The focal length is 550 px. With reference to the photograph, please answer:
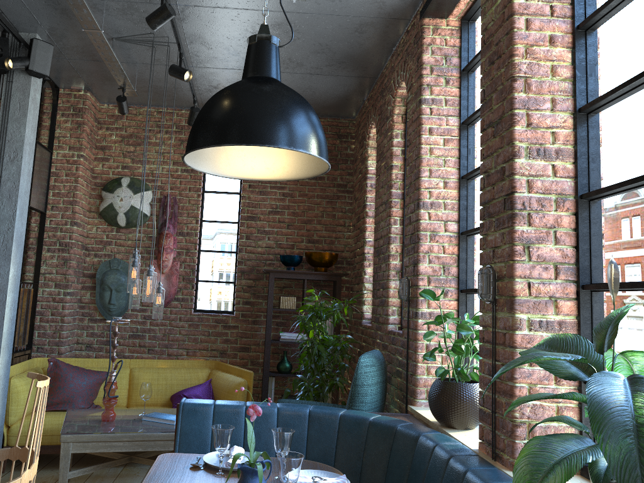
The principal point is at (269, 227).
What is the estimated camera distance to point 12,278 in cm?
407

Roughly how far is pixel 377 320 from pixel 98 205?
3.05 metres

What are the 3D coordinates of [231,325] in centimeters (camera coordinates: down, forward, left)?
(98, 552, 37)

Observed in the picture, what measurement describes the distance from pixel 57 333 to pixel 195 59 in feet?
9.08

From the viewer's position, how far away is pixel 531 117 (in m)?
2.16

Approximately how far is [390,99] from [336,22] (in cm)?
73

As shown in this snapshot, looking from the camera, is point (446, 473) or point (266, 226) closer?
point (446, 473)

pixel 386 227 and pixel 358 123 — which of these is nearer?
pixel 386 227

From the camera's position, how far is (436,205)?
11.0 feet

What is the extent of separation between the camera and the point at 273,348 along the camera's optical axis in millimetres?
5503

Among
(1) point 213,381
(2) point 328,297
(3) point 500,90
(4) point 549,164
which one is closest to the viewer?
(4) point 549,164

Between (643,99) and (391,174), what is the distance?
230 centimetres

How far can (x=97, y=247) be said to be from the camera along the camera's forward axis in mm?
5574

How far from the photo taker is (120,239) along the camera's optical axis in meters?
5.59

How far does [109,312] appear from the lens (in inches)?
214

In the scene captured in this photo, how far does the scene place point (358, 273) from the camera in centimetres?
517

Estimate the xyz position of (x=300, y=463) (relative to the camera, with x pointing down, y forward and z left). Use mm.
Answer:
(820, 1921, -111)

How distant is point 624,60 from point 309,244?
3876mm

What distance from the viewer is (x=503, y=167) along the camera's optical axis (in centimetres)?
221

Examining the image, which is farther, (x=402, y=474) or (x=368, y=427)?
(x=368, y=427)

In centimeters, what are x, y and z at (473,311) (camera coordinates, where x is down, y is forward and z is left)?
(48, 315, -116)

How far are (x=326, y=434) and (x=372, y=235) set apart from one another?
242 cm

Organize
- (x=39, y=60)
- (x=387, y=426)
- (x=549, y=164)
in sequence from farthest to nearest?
(x=39, y=60), (x=387, y=426), (x=549, y=164)
